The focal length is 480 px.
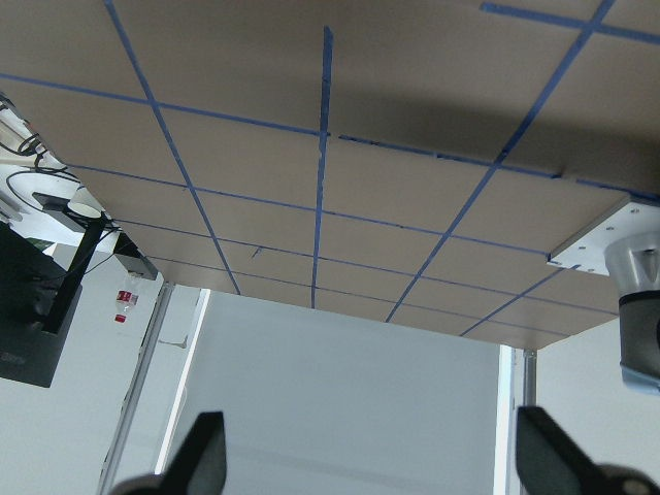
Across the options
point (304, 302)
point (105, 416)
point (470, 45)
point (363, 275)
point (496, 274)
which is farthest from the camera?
point (105, 416)

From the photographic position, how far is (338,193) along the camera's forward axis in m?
0.81

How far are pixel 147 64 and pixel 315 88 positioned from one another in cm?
20.9

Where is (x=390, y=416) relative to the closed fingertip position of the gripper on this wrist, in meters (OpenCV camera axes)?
(0.296, 0.834, 2.376)

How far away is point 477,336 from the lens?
1.48 metres

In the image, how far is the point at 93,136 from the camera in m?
0.78

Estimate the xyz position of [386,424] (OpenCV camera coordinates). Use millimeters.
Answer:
(284, 929, 2521)

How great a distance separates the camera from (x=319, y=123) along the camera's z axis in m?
0.64

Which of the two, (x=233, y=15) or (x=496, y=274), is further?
(x=496, y=274)

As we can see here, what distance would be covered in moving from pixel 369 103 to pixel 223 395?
224.8 cm

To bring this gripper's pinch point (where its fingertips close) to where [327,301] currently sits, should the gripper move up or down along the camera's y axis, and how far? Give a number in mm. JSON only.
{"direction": "down", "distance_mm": 103}

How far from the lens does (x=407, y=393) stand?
258.2 centimetres

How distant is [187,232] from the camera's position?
3.633 feet

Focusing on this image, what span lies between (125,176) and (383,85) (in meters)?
0.56

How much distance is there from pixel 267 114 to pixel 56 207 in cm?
90.5

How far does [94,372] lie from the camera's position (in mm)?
2481

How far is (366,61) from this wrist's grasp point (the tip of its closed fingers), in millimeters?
447

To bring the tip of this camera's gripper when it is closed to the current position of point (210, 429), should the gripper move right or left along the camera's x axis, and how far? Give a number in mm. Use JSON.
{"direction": "left", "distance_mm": 45}

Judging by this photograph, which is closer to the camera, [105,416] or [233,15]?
[233,15]

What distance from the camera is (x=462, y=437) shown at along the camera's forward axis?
8.262 feet

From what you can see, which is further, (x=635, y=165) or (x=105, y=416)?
(x=105, y=416)

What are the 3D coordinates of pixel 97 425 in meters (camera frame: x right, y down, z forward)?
(-1.175, 0.891, 2.395)

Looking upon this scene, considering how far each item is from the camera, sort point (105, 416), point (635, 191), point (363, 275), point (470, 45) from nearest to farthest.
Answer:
point (470, 45) → point (635, 191) → point (363, 275) → point (105, 416)

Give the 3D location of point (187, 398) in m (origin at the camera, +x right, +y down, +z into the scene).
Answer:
(-0.759, 0.791, 2.512)

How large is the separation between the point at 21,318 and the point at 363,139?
102.2cm

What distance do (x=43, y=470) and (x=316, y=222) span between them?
2245 millimetres

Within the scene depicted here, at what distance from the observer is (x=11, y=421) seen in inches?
93.41
